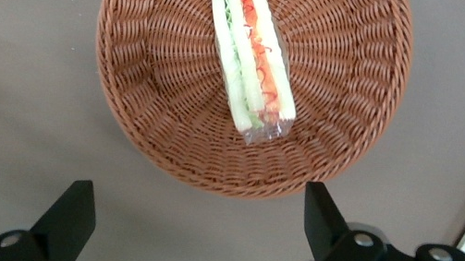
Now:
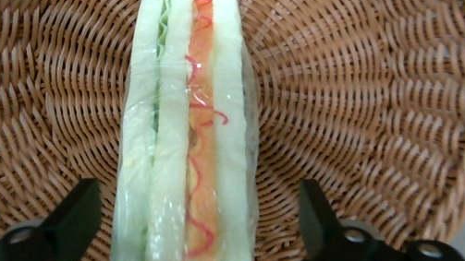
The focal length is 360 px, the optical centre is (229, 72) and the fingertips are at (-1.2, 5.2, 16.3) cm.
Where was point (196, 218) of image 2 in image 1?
[266, 91]
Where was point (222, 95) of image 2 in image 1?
[266, 39]
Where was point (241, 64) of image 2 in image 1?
[273, 24]
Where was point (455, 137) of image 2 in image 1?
[390, 50]
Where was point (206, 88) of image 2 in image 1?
[258, 37]
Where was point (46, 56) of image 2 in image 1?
[153, 45]
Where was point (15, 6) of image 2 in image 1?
[136, 18]
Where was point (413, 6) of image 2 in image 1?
out of view
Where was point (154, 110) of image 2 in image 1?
[235, 51]
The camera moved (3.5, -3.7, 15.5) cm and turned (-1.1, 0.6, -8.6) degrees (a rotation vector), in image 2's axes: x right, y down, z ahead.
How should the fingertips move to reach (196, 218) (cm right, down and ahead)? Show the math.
In image 1: (266, 91)
Lens distortion: small
Corrected for the turn = (266, 91) rotated by (1.1, -0.6, 8.6) degrees = (259, 89)
Parallax in y = 89 - 218 = -129 px
Pixels from centre = 89 - 72 = 17 px
Depth = (focal length · move down - pixels from centre · move ahead) / parallax = (360 · (-3.7) - 17 · 15.5) / (-129) = (-1332 - 263.5) / (-129) = -1595.5 / (-129) = 12.4 cm
Right of the camera = (x - centre x) · depth / focal length = (196 - 229) · 12.4 / 360 = -1.1 cm
Down from the camera = (y - centre y) · depth / focal length = (218 - 72) · 12.4 / 360 = 5.0 cm
From the fingertips = (right, down, depth) - fingertips = (-1.1, 5.0, 12.4) - (-1.2, 5.2, 16.3) = (0.1, -0.2, -3.9) cm
Between the fingers? maybe
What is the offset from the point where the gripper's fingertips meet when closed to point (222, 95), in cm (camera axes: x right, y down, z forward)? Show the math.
In image 1: (266, 39)
Lens distortion: small
Corrected for the turn = (266, 39) rotated by (1.1, -0.6, 8.6) degrees = (267, 38)
Parallax in y = 38 - 95 = -57 px
Pixels from centre = 38 - 72 = -34 px
Depth = (focal length · move down - pixels from centre · move ahead) / parallax = (360 · (-3.7) - (-34) · 15.5) / (-57) = (-1332 - (-527)) / (-57) = -805 / (-57) = 14.1 cm
Right of the camera = (x - centre x) · depth / focal length = (222 - 229) · 14.1 / 360 = -0.3 cm
Down from the camera = (y - centre y) · depth / focal length = (95 - 72) · 14.1 / 360 = 0.9 cm
From the fingertips = (right, down, depth) - fingertips = (-0.3, 0.9, 14.1) - (-1.2, 5.2, 16.3) = (0.9, -4.3, -2.2) cm
Between the fingers? no
